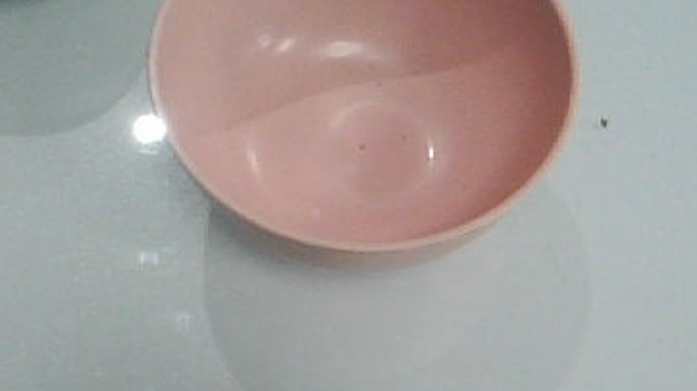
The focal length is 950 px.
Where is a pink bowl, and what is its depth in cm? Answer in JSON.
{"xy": [362, 62], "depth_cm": 35.6}
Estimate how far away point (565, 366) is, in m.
0.33
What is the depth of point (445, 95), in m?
0.35
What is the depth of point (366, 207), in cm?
33.6
